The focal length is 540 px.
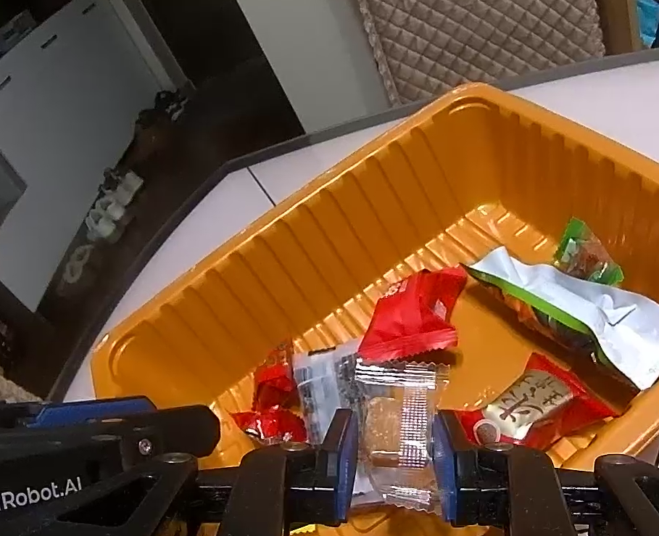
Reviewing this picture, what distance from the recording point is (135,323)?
0.282 meters

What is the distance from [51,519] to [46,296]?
221.5 cm

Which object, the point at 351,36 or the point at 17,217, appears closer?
the point at 351,36

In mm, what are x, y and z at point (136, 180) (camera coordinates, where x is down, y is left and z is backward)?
(-407, 907, -2399)

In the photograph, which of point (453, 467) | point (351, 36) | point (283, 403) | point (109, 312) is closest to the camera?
point (453, 467)

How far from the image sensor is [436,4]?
2.929 ft

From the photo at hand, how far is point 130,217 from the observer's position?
7.392 ft

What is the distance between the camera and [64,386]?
15.33 inches

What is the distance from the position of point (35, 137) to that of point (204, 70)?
3.947 ft

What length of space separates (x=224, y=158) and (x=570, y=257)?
7.003 ft

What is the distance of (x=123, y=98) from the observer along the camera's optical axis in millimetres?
2594

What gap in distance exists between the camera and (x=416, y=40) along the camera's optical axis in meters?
0.946

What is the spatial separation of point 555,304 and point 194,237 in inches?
12.25

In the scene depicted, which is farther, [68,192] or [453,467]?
[68,192]

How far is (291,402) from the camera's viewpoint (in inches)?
10.65

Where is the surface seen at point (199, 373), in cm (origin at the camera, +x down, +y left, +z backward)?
(6.0, 7.5, -30.1)

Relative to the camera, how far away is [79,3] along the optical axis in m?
2.313
